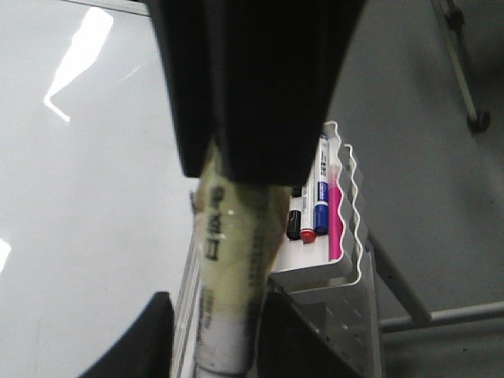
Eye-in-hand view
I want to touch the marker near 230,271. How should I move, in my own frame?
0.4 cm right, 1.9 cm up and 0.6 cm back in the hand's frame.
